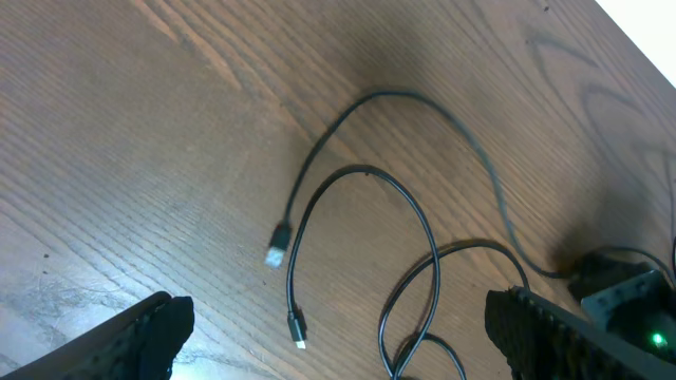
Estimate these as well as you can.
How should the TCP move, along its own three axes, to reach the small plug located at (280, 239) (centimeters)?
left by 5.1, down by 9.4, forward by 17.3
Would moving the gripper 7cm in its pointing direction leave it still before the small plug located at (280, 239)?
Yes
